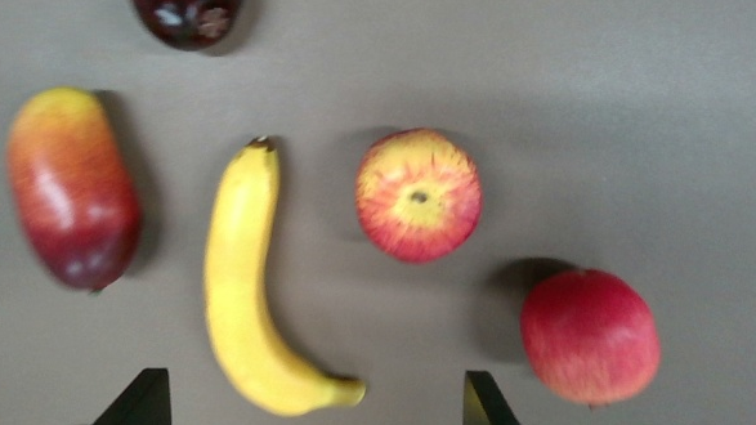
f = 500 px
Question: If the apple seen at column 419, row 195 were stacked directly on top of the banana seen at column 247, row 294, which way would the apple seen at column 419, row 195 have to shift sideways in the image: left or right?
Answer: Left

Question: If a gradient fades the image to black at its top edge, which of the banana seen at column 247, row 294 or the apple seen at column 419, row 195 would be dimmed more?
Answer: The apple

Question: Pushing it toward the image centre, which direction does the banana seen at column 247, row 294 go: right or left?
Answer: Right

